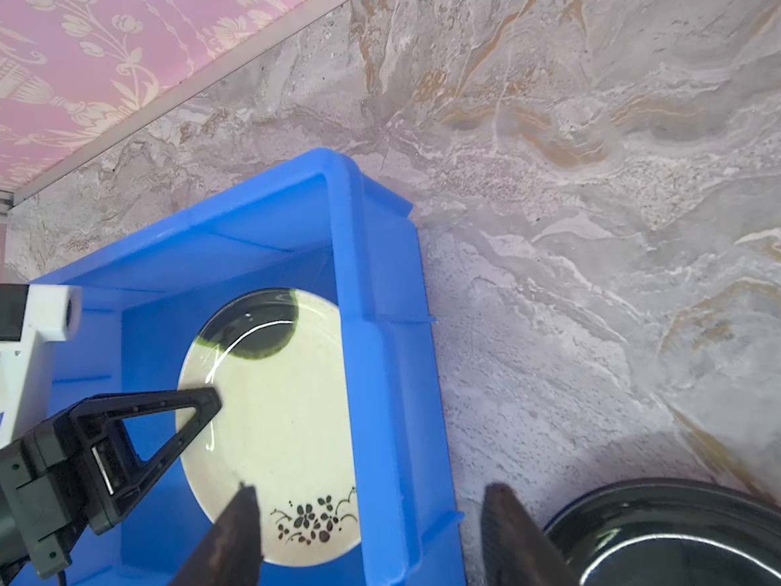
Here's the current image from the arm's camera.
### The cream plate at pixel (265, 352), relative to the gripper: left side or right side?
Left.

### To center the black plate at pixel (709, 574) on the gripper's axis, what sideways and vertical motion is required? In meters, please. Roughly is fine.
Right: 0.14 m / down: 0.10 m.

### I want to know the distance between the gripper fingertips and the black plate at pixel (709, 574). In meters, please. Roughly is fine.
About 0.18 m.

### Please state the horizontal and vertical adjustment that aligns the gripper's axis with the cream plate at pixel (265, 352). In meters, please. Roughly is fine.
Left: 0.07 m / down: 0.09 m.

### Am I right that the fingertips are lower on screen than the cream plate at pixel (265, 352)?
Yes.

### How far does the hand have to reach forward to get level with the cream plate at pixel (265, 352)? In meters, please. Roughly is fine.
About 0.17 m.

